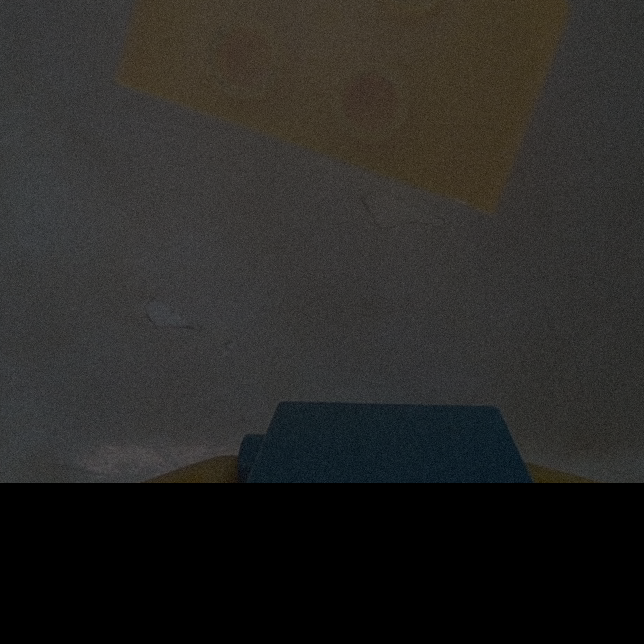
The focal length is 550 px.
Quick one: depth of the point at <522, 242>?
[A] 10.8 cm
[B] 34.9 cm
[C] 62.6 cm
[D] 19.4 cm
[A]

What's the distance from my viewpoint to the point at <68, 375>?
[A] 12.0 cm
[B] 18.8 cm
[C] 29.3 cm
[A]

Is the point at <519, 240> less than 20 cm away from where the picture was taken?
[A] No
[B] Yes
[B]

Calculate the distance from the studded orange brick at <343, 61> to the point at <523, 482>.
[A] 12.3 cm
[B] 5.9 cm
[B]

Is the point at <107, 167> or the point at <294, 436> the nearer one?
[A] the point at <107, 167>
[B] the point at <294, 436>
[B]

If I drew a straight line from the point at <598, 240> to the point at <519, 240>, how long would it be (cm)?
1.6 cm.

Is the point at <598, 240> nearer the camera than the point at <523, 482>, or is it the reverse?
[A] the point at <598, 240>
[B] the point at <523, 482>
[B]

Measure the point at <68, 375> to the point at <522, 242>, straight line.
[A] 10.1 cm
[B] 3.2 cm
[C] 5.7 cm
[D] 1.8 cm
[A]

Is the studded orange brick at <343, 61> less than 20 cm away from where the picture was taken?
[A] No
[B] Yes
[B]

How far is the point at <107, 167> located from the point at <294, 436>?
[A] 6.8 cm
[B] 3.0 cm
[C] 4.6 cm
[A]

